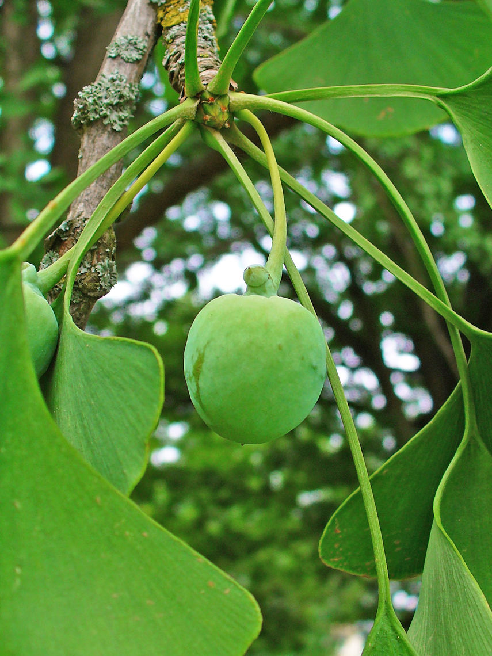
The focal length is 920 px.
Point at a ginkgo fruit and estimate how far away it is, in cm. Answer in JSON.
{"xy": [254, 365], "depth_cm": 13.4}
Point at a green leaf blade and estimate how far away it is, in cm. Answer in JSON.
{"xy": [401, 505], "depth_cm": 17.1}
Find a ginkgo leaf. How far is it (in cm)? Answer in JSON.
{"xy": [106, 400], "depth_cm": 13.2}
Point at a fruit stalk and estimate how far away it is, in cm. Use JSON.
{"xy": [278, 201], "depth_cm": 15.4}
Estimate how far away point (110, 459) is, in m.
0.13
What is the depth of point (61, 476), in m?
0.12
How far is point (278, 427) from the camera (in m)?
0.14
